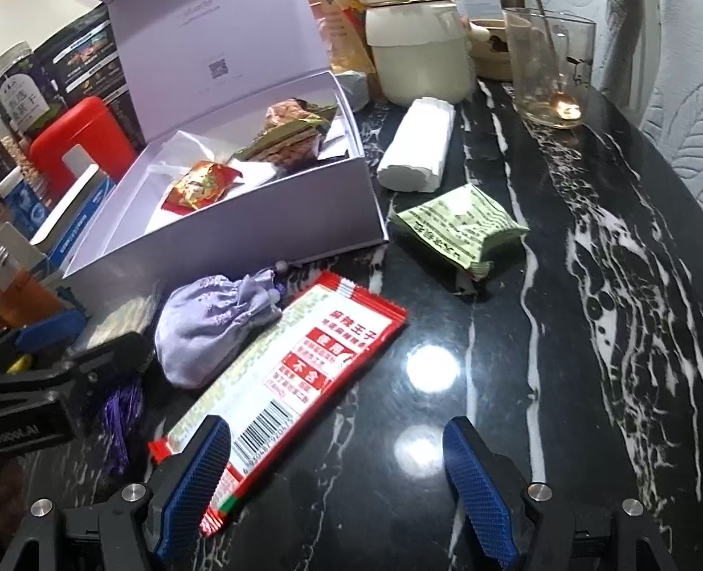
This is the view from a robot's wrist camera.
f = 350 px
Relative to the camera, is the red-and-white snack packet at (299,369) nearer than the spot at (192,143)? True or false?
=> true
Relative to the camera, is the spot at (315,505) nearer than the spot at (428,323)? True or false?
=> true
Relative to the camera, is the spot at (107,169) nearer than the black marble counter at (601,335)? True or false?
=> false
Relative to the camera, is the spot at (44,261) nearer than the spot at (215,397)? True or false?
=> false
